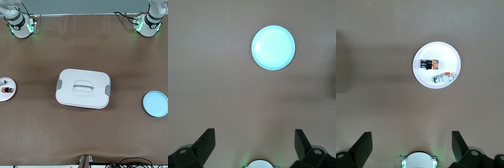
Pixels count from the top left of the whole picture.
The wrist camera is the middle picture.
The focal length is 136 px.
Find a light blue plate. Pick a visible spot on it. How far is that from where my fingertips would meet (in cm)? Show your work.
Where the fingertips would meet: at (254, 136), depth ≈ 16.4 cm
Light blue plate: at (273, 48), depth ≈ 59.0 cm
Forward = object depth - fingertip depth = 59.0 - 16.4 = 42.6 cm
Right of the fingertips ≈ 5.3 cm
Down from the fingertips ≈ -22.5 cm
Straight-line distance = √(forward² + right² + down²) = √(42.6² + 5.3² + (-22.5)²) = 48.5 cm
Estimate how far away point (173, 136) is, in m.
0.707
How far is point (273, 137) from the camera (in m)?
0.687
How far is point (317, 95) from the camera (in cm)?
63.2
